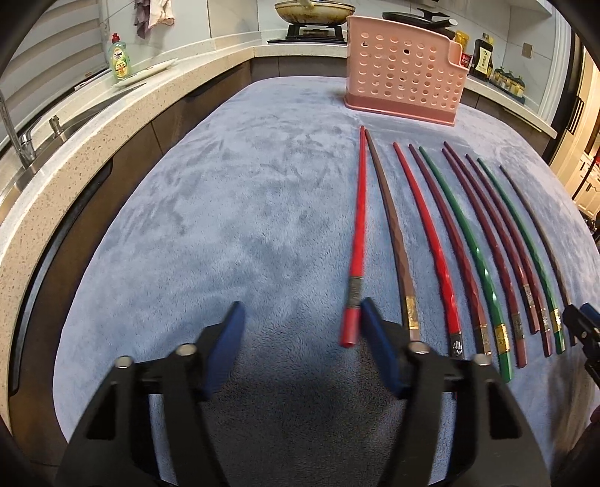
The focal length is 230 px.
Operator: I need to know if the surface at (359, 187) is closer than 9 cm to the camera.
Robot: No
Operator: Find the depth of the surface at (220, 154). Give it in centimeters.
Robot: 21.6
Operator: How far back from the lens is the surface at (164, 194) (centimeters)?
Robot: 18.3
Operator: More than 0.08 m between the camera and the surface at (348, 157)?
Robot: Yes
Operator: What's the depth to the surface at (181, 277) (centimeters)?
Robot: 13.3
